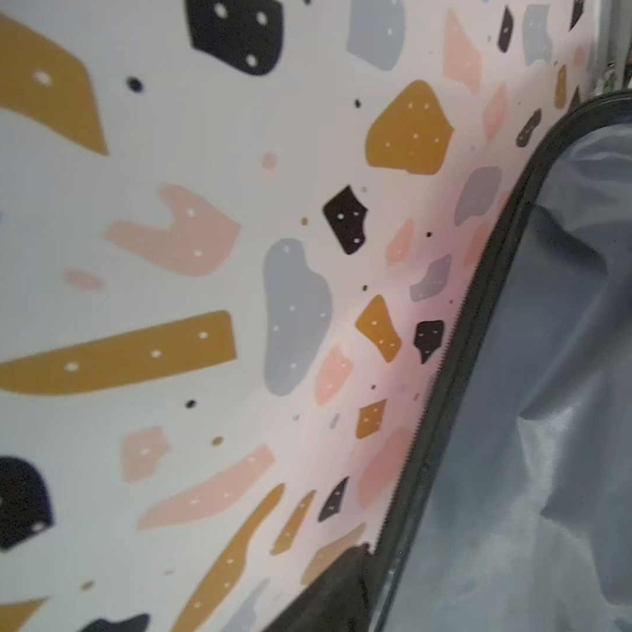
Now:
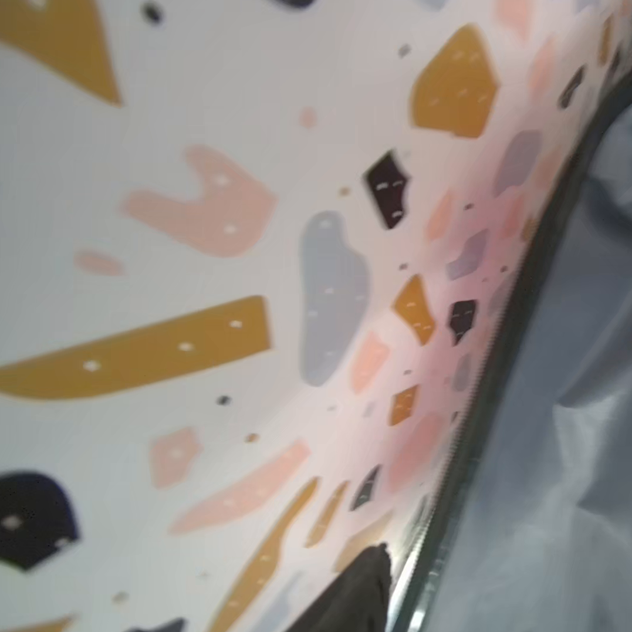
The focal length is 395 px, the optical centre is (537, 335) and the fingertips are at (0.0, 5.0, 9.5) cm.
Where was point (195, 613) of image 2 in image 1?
[159, 610]
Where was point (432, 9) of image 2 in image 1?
[381, 70]
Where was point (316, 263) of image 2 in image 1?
[279, 283]
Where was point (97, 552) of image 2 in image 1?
[69, 538]
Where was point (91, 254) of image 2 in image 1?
[76, 272]
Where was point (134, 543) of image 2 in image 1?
[103, 533]
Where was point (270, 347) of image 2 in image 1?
[235, 357]
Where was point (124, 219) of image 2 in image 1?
[104, 244]
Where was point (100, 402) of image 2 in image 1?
[78, 400]
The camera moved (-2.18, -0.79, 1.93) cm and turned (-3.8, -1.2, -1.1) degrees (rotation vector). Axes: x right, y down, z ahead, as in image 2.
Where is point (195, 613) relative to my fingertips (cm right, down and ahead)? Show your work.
Match in image 1: (159, 610)
Lens distortion: small
With the camera's turn undone = (159, 610) rotated by (3.8, 1.2, 1.1) degrees = (185, 561)
Shift in y = 561 − 613 = -52 px
Pixels from centre = 561 − 335 = 226 px
Depth = (focal length × move down − pixels from centre × move ahead) ÷ shift = (395 × (-0.79) − 226 × 1.93) ÷ (-52) = (-312.05 − 436.18) ÷ (-52) = -748.23 ÷ (-52) = 14.4 cm
Right of the camera ≈ -12.5 cm
Down from the camera ≈ 9.5 cm
Offset = (right, down, depth) − fingertips = (-12.5, 9.5, 14.4) − (0.0, 5.0, 9.5) = (-12.5, 4.5, 4.9) cm
Is that point where the fingertips would close? no
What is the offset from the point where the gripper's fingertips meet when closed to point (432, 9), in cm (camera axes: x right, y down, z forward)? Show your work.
Match in image 1: (381, 70)
Lens distortion: small
With the camera's turn undone = (381, 70) rotated by (3.8, 1.2, 1.1) degrees = (389, 30)
Shift in x = 389 − 432 = -43 px
Pixels from centre = 389 − 537 = -148 px
Depth = (focal length × move right − pixels from centre × move ahead) ÷ shift = (395 × (-2.18) − (-148) × 1.93) ÷ (-43) = (-861.1 − (-285.64)) ÷ (-43) = -575.46 ÷ (-43) = 13.4 cm
Right of the camera ≈ -3.6 cm
Down from the camera ≈ -10.4 cm
Offset = (right, down, depth) − fingertips = (-3.6, -10.4, 13.4) − (0.0, 5.0, 9.5) = (-3.6, -15.4, 3.9) cm
Is that point where the fingertips would close? no
